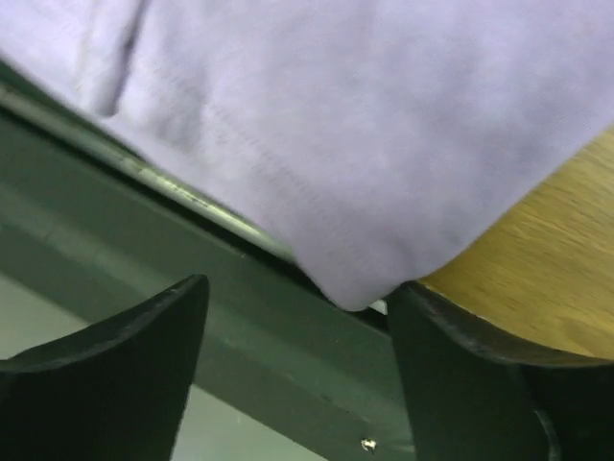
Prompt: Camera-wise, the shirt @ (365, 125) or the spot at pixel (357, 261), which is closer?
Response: the shirt @ (365, 125)

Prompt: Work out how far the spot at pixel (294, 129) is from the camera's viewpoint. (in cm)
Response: 12.5 cm

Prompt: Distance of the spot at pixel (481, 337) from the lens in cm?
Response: 8.2 cm

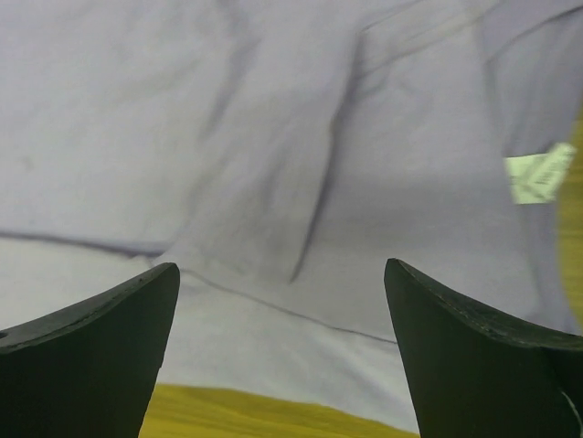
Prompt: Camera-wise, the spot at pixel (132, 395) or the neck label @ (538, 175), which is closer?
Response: the spot at pixel (132, 395)

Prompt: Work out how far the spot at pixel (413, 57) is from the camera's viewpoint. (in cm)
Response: 18.1 cm

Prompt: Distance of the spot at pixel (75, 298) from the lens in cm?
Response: 26.4 cm

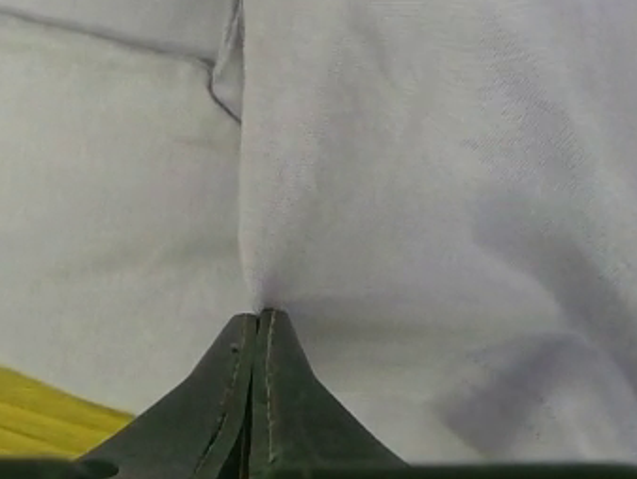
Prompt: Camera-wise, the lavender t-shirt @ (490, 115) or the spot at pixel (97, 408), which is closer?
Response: the lavender t-shirt @ (490, 115)

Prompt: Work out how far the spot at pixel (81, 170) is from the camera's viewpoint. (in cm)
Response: 20.3 cm

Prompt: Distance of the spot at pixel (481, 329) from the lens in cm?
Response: 18.3 cm

